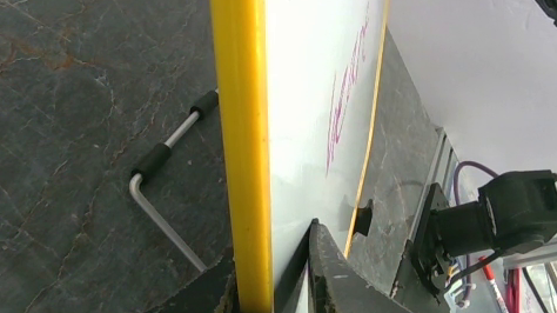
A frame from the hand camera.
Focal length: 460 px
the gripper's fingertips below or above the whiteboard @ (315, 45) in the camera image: below
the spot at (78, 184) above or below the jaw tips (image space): above
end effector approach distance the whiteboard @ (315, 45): 1.1 centimeters
